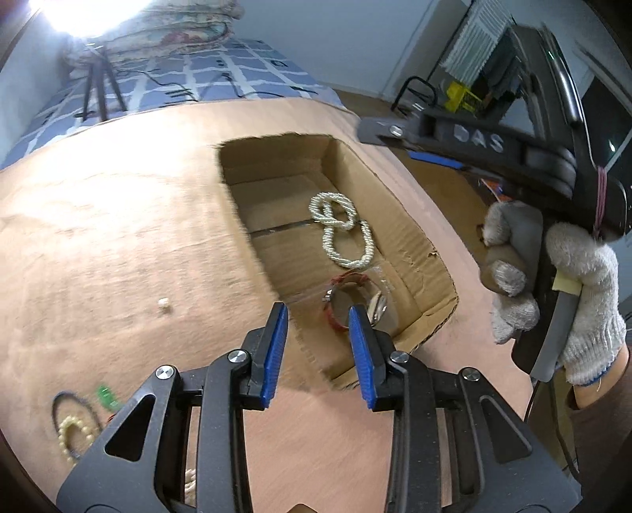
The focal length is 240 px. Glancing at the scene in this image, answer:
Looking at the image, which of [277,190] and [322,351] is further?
[277,190]

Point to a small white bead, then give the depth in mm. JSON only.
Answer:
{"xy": [164, 304], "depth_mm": 187}

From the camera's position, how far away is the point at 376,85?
1687 millimetres

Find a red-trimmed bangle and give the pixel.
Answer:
[348,302]

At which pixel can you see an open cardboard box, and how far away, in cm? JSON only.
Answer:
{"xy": [395, 205], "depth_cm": 26.9}

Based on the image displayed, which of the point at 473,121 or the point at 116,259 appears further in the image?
the point at 116,259

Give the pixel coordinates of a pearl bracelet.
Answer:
[73, 434]

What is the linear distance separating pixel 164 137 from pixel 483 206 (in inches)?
64.45

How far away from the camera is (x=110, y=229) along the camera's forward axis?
20.1 cm

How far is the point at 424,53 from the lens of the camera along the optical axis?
1.45 m

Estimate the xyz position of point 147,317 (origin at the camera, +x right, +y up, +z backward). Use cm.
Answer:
(-15.1, -6.0, -17.5)

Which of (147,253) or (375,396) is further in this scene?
(147,253)

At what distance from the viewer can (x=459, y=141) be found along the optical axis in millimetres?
85

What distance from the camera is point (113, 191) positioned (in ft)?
0.74

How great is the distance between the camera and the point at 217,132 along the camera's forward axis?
34.1 cm

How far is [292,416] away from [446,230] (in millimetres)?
372

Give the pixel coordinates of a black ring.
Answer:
[75, 410]

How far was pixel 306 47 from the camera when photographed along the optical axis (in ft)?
3.98

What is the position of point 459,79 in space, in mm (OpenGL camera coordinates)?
(1140, 1356, -1344)

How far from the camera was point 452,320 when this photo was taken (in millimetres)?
282

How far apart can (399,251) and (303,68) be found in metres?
1.67

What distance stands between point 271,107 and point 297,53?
1290mm
